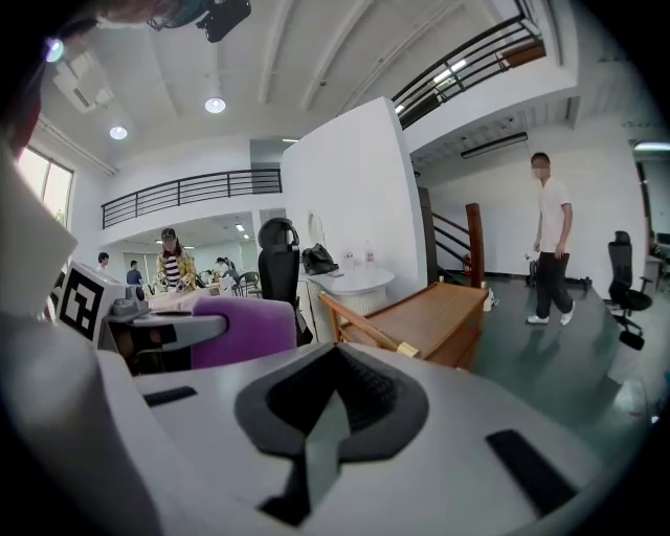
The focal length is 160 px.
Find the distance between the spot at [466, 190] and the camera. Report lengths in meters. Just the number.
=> 2.24
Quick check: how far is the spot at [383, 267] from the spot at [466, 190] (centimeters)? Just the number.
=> 271
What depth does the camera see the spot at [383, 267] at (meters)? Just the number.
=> 1.16
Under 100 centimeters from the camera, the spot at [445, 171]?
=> nope
